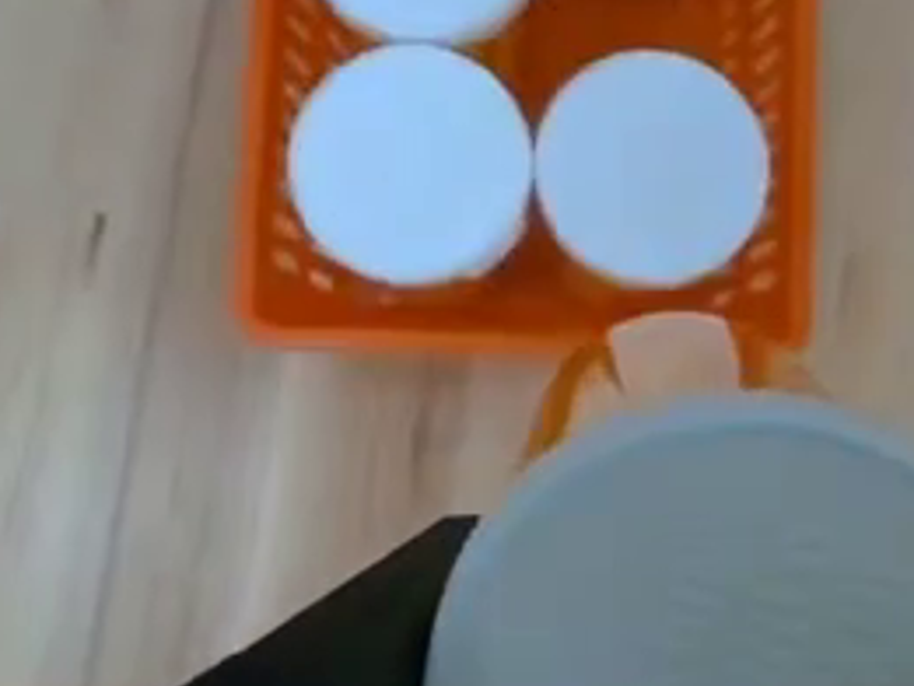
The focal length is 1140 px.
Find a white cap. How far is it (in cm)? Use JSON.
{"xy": [407, 148], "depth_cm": 21.1}
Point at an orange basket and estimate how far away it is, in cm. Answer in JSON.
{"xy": [733, 12], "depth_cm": 26.5}
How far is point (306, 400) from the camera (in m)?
0.273
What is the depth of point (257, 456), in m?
0.271
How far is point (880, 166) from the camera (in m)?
0.292
